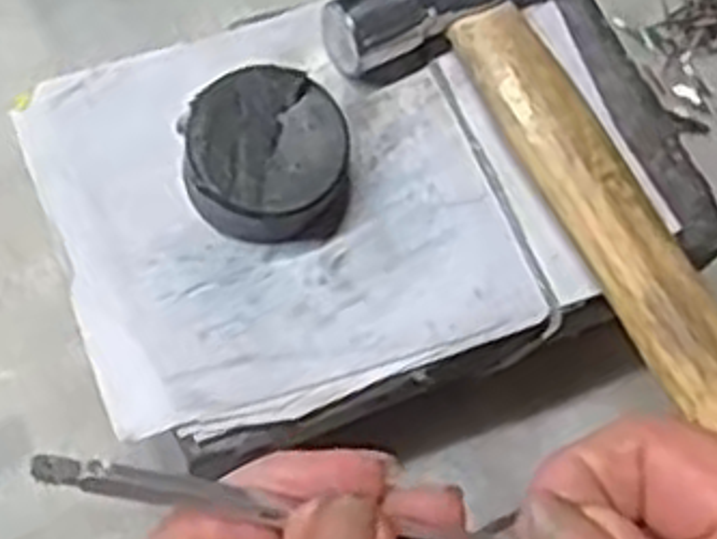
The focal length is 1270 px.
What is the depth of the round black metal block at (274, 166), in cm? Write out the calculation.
Endpoints: (265, 64), (265, 245)
Real size ≈ 4.4 cm
Size in the image = 245 - 64 = 181 px
Distance = focal length * real size / size in the image = 1270 * 4.4 / 181 = 30.9 cm
